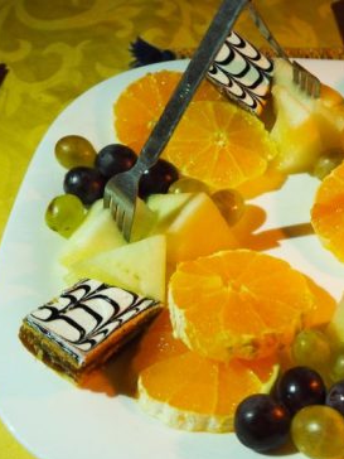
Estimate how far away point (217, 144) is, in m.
0.441
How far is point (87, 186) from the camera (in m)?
0.419
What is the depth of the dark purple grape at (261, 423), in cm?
31.1
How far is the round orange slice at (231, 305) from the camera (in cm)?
34.6
